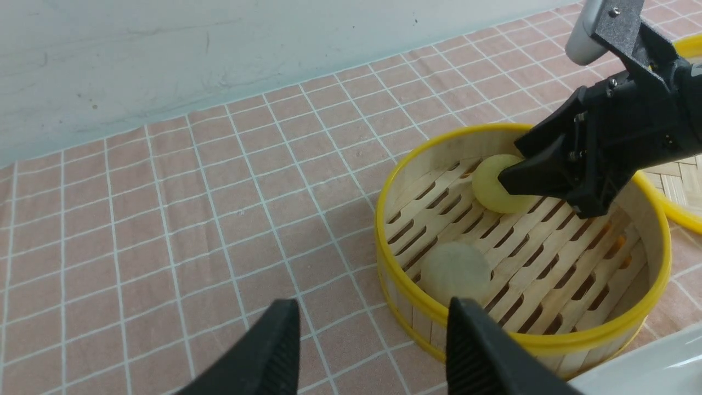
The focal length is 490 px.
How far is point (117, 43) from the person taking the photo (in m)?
0.529

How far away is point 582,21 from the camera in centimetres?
31.0

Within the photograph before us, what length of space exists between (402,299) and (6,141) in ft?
1.568

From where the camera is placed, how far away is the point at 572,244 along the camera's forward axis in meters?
0.418

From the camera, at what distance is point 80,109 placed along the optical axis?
0.561m

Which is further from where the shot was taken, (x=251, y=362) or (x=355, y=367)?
(x=355, y=367)

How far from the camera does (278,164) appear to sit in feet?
1.778

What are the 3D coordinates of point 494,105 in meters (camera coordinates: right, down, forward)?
(0.168, -0.119, 0.596)

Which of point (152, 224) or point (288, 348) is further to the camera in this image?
point (152, 224)

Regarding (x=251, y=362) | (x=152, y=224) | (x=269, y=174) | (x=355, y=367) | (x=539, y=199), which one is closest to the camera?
(x=251, y=362)

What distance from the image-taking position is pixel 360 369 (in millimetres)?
382

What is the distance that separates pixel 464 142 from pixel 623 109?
0.517ft

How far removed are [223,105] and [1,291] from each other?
30.9 cm

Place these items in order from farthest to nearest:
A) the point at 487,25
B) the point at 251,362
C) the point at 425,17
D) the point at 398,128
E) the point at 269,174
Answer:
1. the point at 487,25
2. the point at 425,17
3. the point at 398,128
4. the point at 269,174
5. the point at 251,362

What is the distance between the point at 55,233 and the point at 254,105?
0.262 m

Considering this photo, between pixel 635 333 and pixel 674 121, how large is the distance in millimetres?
155

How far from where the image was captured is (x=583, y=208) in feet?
1.193

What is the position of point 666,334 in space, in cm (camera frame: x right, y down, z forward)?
(24.2, 10.2, 38.7)

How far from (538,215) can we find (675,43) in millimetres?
261

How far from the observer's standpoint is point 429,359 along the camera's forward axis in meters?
0.383

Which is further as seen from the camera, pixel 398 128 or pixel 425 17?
pixel 425 17

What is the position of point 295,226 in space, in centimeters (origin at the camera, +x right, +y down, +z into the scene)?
(-5.8, 2.2, 48.3)

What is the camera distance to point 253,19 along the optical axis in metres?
0.571
